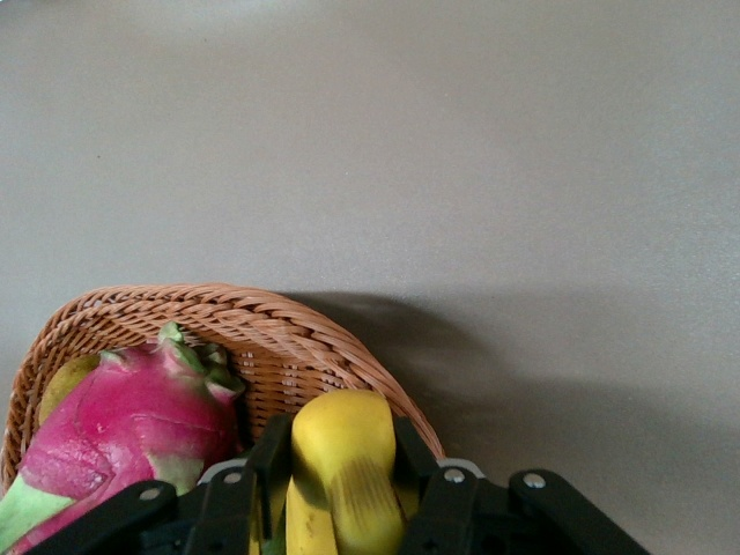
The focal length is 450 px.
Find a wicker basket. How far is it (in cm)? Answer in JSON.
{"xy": [302, 341], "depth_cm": 18.9}
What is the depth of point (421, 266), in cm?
23.6
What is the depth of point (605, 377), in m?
0.194
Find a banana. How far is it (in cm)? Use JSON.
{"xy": [342, 430], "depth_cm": 13.0}
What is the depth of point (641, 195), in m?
0.189
